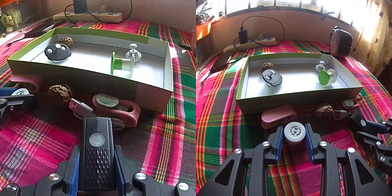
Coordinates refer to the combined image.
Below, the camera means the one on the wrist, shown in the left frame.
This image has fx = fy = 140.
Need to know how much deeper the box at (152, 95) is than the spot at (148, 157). 2.3cm
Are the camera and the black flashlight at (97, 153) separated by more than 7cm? Yes
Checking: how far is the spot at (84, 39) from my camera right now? 28.5cm
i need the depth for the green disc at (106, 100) 14.0cm
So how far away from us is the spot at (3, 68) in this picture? 24.8cm
